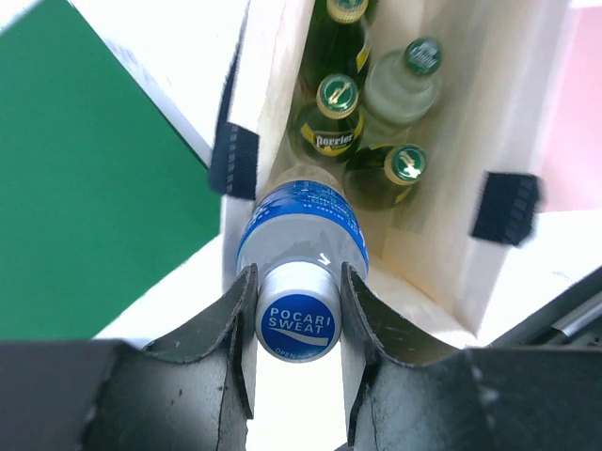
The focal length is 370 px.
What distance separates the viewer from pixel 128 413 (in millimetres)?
31

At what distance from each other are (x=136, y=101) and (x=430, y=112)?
0.31 metres

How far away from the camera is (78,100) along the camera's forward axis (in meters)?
0.39

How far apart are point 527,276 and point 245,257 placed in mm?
417

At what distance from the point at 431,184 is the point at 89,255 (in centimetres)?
34.8

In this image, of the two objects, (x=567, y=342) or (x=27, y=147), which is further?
(x=567, y=342)

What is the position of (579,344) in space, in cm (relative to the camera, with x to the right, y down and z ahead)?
(32.9, 14.2, 43.9)

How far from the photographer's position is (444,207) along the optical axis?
264 millimetres

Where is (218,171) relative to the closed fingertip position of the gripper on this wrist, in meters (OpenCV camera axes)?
(-0.044, -0.047, 0.042)

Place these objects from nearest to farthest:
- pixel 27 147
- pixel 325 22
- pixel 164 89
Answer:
pixel 325 22 → pixel 27 147 → pixel 164 89

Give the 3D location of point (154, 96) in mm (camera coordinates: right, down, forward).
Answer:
(-182, -157, 441)

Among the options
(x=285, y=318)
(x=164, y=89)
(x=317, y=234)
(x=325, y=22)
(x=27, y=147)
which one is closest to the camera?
(x=285, y=318)

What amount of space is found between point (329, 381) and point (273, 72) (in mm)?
191

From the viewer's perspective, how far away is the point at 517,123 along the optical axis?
198 mm

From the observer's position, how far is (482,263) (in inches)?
8.03

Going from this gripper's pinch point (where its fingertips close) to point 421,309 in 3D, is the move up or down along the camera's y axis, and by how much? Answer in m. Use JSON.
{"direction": "down", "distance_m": 0.030}

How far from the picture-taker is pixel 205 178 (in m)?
0.40

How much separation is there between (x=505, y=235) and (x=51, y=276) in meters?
0.42

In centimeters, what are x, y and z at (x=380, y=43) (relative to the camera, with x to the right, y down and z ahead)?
(8.8, -21.7, 43.3)

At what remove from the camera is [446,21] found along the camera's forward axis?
13.96 inches

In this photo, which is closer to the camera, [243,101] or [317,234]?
[317,234]

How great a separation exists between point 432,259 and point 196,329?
213mm

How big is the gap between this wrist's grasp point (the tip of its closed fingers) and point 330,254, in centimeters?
1.4

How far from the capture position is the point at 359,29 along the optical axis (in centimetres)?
28.8

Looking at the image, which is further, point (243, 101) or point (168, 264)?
point (168, 264)

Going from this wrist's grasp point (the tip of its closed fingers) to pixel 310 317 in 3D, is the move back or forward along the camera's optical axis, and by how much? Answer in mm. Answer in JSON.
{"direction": "back", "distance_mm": 59}

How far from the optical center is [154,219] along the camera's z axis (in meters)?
0.39
